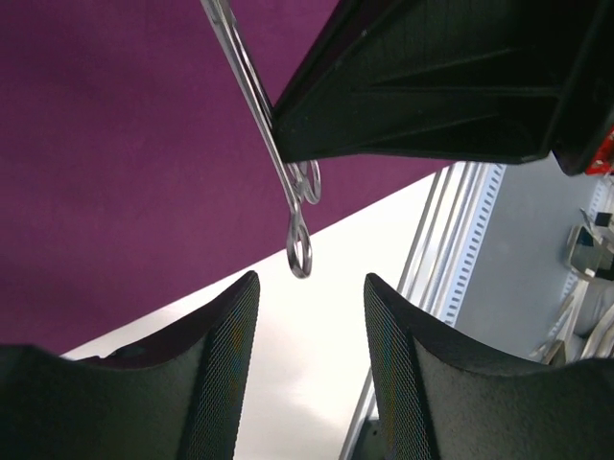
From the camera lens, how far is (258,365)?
35.0 centimetres

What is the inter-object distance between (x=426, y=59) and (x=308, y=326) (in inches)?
12.57

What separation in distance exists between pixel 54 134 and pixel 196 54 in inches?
4.32

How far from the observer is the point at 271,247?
0.34 m

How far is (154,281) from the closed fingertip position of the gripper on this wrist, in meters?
0.18

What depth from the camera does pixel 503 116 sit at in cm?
10.4

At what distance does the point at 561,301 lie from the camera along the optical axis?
726 millimetres

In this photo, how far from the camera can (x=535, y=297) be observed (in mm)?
658

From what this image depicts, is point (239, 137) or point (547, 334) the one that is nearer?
point (239, 137)

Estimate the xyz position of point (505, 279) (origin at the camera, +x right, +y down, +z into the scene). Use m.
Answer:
(0.302, 0.073, 0.585)

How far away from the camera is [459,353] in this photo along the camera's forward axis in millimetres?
76

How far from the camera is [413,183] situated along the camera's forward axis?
0.43 metres

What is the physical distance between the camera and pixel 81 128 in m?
0.24

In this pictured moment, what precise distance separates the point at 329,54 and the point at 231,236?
233mm

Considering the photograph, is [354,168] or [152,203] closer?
[152,203]

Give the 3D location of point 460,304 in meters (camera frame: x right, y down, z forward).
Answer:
(0.207, 0.101, 0.526)

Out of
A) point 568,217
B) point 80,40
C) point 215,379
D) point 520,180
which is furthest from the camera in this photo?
point 568,217

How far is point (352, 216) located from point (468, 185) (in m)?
0.20

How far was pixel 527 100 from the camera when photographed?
9.6 centimetres

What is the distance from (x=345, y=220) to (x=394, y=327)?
0.29m

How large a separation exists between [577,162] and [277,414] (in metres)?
0.36

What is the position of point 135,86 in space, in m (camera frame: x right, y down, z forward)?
(-0.120, -0.099, 0.251)

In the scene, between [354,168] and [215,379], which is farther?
[354,168]

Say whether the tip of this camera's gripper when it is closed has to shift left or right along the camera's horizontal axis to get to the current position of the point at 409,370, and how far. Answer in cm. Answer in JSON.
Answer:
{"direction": "right", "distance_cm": 2.2}

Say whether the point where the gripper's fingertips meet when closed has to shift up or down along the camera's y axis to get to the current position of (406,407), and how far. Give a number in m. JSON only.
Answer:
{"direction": "down", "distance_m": 0.020}

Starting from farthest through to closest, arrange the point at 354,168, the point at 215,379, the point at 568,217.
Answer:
the point at 568,217 > the point at 354,168 > the point at 215,379

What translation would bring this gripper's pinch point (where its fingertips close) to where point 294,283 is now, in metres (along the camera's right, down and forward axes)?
(-0.017, 0.028, 0.207)
